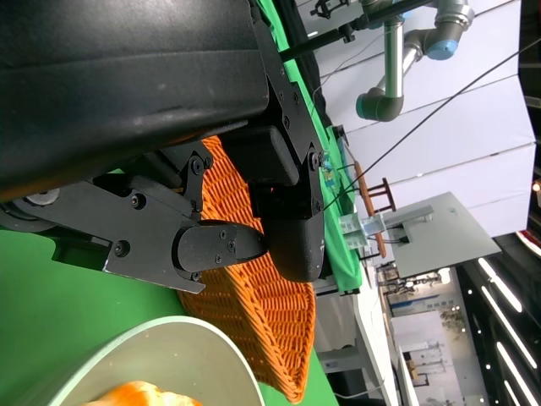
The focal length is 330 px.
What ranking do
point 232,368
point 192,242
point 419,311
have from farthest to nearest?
point 419,311, point 232,368, point 192,242

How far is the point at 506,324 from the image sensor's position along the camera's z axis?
456.1 cm

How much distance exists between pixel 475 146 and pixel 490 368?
4287 mm

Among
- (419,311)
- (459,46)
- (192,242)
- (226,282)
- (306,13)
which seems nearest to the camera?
(192,242)

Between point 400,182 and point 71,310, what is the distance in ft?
6.32

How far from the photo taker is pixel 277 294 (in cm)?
47.1

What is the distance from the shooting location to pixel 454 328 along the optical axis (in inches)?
186.13

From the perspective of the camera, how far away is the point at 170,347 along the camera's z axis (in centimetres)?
21.3

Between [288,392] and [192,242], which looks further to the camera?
[288,392]

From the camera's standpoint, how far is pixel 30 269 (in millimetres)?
214

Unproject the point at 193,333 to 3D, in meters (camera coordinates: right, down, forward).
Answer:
(-0.052, 0.081, 0.207)

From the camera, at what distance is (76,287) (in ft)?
0.79

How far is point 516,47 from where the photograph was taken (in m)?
1.62

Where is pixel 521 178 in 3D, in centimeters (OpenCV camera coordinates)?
(139.7, -14.1, 187.1)

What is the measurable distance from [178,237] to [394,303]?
17.512 ft

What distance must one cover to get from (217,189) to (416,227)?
1193mm

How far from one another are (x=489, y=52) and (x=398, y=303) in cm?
401.9

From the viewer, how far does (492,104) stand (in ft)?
5.74

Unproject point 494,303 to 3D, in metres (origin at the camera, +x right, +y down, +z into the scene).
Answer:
(3.039, 1.388, 4.577)

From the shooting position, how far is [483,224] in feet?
6.90

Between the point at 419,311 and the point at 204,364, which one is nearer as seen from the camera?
the point at 204,364

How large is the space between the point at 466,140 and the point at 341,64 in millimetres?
804

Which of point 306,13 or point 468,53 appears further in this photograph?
point 468,53
